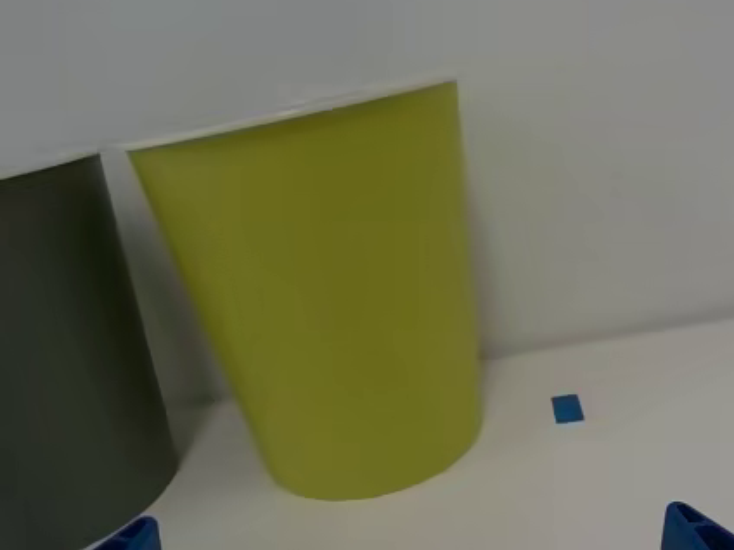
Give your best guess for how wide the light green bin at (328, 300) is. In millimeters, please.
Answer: Around 164 mm.
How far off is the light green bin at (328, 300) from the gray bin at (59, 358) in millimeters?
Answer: Around 165 mm.
